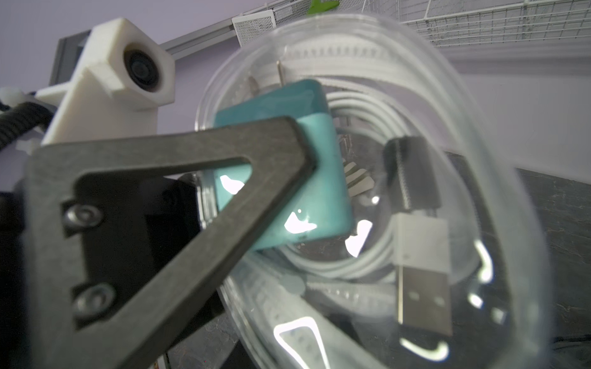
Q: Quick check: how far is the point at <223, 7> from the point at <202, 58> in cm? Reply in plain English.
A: Around 10.8 centimeters, point to point.
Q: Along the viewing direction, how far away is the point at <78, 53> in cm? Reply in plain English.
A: Maybe 8.5 centimeters.
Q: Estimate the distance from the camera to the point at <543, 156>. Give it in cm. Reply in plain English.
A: That's 41.2 centimeters.
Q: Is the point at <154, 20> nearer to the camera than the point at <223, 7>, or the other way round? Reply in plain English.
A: Looks like the point at <154, 20>.
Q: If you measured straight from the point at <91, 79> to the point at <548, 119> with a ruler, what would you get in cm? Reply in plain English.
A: 62.3 centimeters
